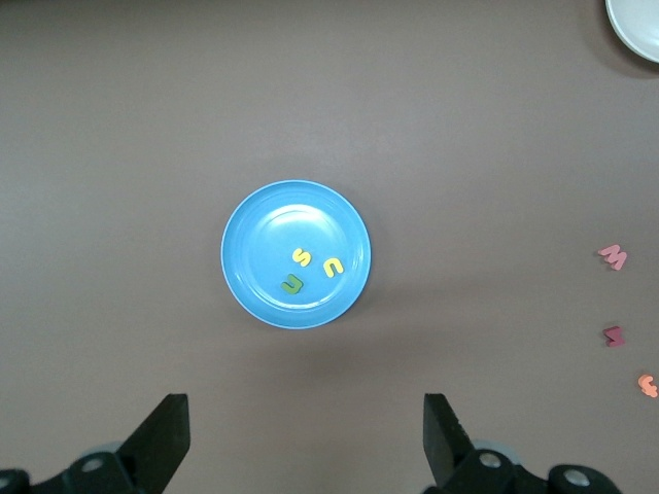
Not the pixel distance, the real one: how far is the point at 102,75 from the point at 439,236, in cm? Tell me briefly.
~50.8cm

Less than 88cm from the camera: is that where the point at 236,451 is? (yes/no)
yes

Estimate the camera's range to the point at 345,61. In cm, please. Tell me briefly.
Approximately 52.5cm.

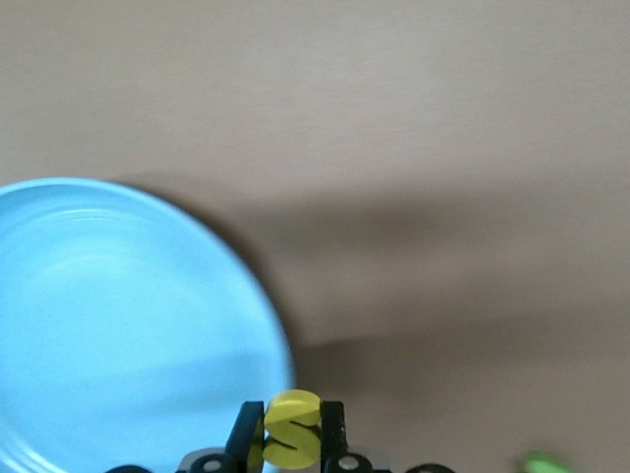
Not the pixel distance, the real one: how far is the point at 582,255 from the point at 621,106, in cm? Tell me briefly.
~6.7cm

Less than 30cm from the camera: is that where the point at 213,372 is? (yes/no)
yes

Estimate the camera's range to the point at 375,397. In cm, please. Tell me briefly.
Approximately 23.2cm.

